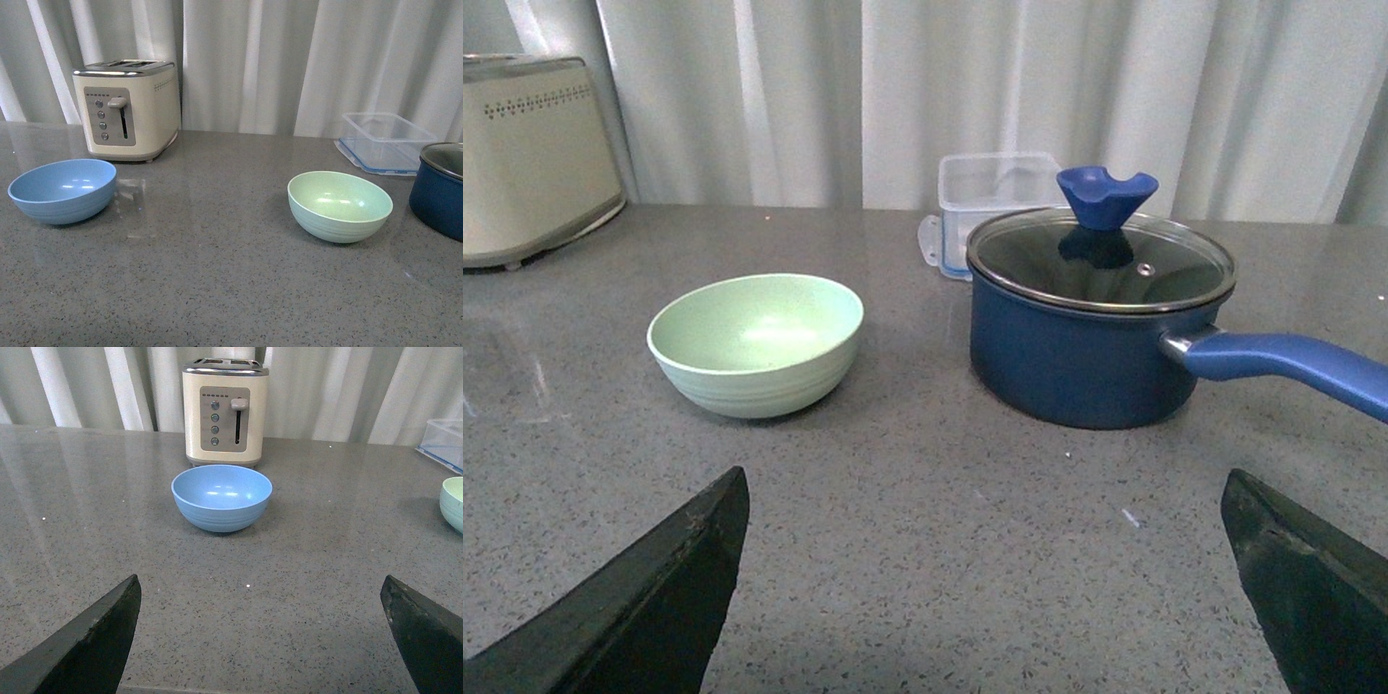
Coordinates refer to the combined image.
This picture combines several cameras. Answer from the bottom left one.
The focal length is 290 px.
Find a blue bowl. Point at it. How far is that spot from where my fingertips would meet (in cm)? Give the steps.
Where the fingertips would meet: at (256, 585), depth ~ 10.2 cm
Blue bowl: at (222, 498), depth ~ 44.1 cm
Forward = object depth - fingertip depth = 44.1 - 10.2 = 33.9 cm
Right of the fingertips ~ -2.2 cm
Down from the fingertips ~ -6.2 cm
Distance = sqrt(forward**2 + right**2 + down**2) = sqrt(33.9**2 + (-2.2)**2 + (-6.2)**2) = 34.5 cm
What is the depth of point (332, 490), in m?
0.512
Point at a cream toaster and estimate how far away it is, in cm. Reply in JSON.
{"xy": [225, 412], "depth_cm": 49.5}
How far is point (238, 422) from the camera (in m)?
0.505
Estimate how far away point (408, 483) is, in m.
0.556
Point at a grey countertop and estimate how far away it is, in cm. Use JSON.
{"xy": [88, 513], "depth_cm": 41.3}
